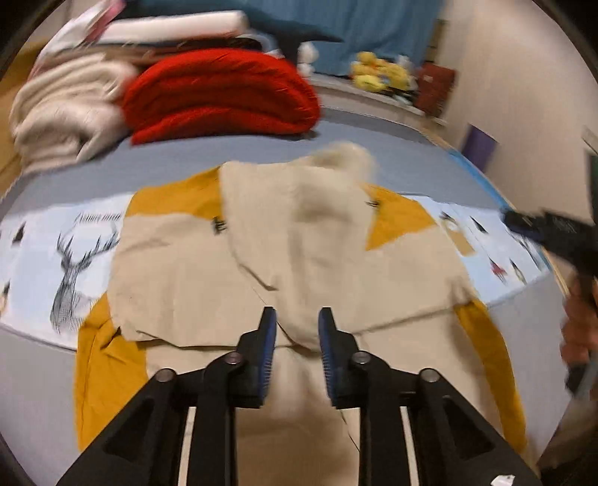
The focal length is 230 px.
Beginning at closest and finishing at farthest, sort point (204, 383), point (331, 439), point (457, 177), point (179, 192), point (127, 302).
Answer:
1. point (204, 383)
2. point (331, 439)
3. point (127, 302)
4. point (179, 192)
5. point (457, 177)

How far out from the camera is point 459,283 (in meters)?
0.308

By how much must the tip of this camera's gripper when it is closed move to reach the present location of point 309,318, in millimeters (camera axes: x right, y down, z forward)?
(14, 37, 116)

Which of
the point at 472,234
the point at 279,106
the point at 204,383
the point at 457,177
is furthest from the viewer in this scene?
the point at 457,177

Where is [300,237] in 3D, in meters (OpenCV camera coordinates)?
(0.004, -0.022, 0.307)

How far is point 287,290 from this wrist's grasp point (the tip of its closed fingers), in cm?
13.6

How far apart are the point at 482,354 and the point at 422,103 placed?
4.585ft

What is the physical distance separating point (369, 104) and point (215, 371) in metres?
1.329

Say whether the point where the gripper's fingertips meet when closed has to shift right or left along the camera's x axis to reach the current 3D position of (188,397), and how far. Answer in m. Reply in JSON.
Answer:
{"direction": "left", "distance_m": 0.038}

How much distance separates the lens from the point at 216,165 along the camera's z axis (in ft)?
1.521

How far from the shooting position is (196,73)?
0.393 meters

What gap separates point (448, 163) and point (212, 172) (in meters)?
0.984

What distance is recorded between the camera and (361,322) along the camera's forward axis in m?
0.260

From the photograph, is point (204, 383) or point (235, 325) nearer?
point (204, 383)

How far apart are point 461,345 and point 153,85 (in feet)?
2.698

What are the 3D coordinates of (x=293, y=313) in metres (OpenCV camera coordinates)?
(-0.005, 0.066, 0.247)

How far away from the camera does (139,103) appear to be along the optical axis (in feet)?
1.306

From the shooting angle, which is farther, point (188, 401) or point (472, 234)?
point (472, 234)

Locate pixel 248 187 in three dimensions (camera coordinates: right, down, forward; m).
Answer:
(-0.075, -0.101, 0.337)

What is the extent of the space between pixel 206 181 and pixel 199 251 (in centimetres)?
15.8

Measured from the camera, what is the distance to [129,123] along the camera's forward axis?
17.17 inches

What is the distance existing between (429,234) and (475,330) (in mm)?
189

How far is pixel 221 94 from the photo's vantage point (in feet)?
1.538

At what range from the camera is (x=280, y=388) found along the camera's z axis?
18.8 centimetres

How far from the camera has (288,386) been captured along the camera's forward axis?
0.192 meters

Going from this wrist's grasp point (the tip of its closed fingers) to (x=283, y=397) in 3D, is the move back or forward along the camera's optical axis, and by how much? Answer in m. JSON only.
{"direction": "forward", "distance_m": 0.052}

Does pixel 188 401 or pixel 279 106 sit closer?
pixel 188 401
